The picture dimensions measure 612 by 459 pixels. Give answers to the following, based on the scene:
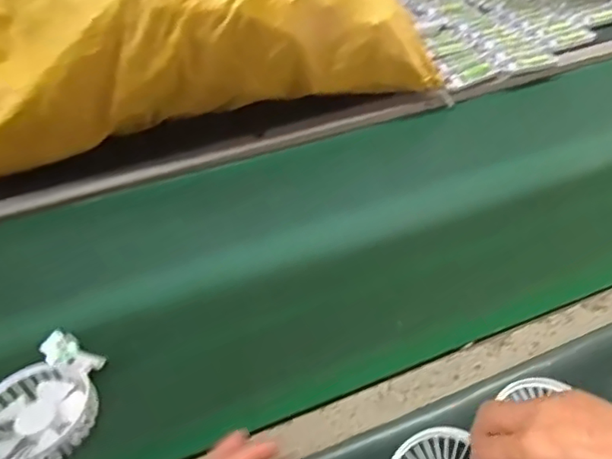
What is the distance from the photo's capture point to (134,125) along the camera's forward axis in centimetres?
79.9

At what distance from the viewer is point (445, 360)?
500 mm

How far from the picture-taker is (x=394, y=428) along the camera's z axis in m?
0.469

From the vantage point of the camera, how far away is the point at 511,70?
81.0cm

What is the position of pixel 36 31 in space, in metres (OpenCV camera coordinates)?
(-0.311, -0.238, 0.766)

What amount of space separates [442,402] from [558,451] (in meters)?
0.153

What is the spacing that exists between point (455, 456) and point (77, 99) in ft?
1.907

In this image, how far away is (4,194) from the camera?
2.659 feet

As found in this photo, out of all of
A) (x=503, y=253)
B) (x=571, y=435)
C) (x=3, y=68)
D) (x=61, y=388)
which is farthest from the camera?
(x=3, y=68)

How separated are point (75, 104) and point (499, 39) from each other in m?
0.608

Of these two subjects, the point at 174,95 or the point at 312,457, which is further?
the point at 174,95

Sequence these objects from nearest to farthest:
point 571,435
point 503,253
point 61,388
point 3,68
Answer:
point 571,435 → point 61,388 → point 503,253 → point 3,68

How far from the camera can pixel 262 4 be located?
2.346 ft

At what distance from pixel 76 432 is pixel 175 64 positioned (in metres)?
0.425

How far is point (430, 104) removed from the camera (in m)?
0.797

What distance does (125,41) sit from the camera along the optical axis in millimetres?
711

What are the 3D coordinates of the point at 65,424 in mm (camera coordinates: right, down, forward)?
(-188, 159, 523)

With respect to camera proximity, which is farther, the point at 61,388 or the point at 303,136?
the point at 303,136

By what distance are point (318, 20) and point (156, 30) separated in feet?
0.629

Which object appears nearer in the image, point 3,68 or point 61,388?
point 61,388

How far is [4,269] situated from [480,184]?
1.955 ft

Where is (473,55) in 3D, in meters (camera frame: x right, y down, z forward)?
(0.264, -0.274, 0.860)

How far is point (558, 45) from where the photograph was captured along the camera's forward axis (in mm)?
848
